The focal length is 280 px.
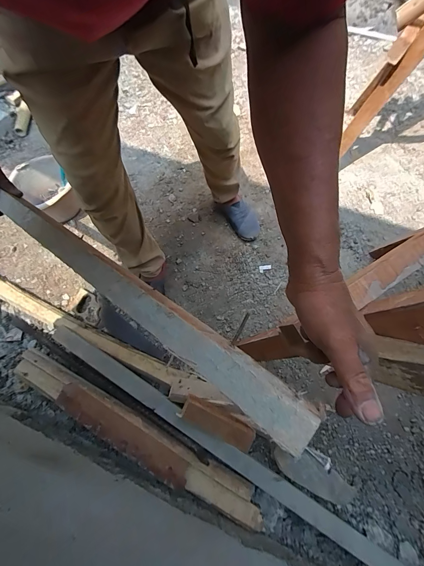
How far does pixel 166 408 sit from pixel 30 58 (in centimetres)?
79.4

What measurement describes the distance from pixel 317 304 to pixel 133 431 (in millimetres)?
729

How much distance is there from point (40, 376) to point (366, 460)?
99.3 centimetres

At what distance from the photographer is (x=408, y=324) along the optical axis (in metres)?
0.343

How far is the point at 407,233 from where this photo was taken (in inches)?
43.11

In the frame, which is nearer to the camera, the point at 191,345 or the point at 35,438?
the point at 191,345

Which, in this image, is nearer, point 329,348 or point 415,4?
point 329,348

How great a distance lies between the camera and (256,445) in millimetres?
814

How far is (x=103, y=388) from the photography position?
843 millimetres

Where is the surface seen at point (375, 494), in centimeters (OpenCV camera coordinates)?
(45.6, 58.8, 77.0)

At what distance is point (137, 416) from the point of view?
0.791 metres

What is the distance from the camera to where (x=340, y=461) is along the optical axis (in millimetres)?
792

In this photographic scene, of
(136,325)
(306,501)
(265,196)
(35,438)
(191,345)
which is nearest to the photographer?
(191,345)

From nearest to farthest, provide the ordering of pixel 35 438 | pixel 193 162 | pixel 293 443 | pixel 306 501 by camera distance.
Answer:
pixel 293 443
pixel 35 438
pixel 306 501
pixel 193 162

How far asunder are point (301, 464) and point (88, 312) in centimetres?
81.7

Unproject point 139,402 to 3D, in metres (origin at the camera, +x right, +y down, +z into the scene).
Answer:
(-0.201, 0.332, 0.772)

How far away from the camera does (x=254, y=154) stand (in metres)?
1.316

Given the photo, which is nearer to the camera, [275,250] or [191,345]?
[191,345]

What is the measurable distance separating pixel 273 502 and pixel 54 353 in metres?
0.804

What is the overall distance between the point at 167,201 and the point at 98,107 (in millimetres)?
674

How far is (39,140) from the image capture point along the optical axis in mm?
1418

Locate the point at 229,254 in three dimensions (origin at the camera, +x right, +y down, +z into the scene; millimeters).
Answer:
(66, -109, 1055)

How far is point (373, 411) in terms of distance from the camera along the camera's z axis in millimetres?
210
